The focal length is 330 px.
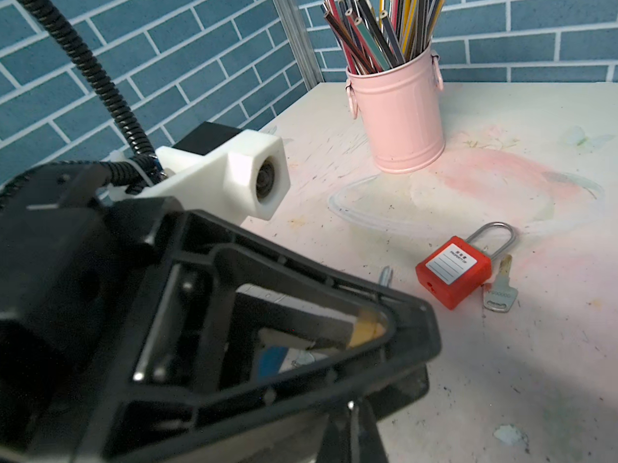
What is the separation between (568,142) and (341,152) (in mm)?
277

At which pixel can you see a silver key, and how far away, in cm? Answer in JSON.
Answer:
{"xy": [499, 292], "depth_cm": 23.9}

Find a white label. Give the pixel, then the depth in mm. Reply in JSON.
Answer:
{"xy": [454, 272], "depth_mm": 246}

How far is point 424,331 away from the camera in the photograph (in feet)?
0.290

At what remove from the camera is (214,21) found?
2.066ft

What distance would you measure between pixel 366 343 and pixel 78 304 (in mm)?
65

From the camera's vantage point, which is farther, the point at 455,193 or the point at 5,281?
the point at 455,193

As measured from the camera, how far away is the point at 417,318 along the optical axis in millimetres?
90

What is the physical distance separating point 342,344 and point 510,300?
0.588 feet

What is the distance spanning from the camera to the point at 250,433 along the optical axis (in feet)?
0.236

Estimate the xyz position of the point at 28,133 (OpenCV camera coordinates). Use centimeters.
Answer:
(-39.2, -13.1, 51.7)

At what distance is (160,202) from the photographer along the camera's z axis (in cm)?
10.0

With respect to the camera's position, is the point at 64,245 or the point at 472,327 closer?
the point at 64,245

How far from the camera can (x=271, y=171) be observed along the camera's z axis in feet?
0.538

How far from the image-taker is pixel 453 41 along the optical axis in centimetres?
49.8

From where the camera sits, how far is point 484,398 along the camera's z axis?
199 millimetres

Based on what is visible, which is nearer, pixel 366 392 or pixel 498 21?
pixel 366 392

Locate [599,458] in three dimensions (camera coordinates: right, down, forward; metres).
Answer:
(0.153, 0.112, 0.158)

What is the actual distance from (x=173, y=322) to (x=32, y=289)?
0.027 metres
